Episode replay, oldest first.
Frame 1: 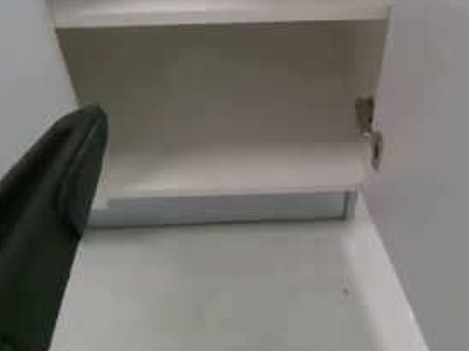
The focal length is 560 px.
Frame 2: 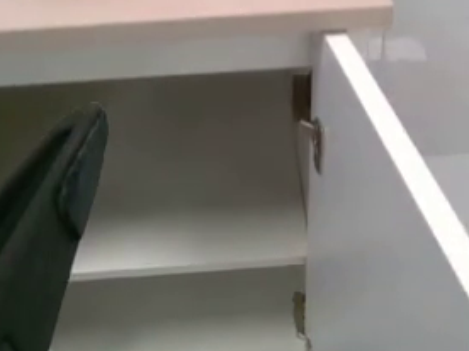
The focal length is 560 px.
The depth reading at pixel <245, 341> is eight hundred eighty-two millimetres.
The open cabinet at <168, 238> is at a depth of six hundred ninety-seven millimetres.
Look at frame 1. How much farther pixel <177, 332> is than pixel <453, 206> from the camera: two hundred seventy-two millimetres.
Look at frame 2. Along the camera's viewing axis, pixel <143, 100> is eight hundred forty-eight millimetres out.
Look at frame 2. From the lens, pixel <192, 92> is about eight hundred forty-nine millimetres away.
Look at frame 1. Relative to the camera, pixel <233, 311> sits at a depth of seven hundred eighty-four millimetres.
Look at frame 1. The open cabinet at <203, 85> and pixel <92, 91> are one hundred seventy-two millimetres apart.
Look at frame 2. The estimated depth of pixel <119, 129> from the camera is eight hundred seventeen millimetres.
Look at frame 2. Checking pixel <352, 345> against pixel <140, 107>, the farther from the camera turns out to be pixel <140, 107>.
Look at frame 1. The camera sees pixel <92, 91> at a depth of eight hundred eighty-six millimetres.
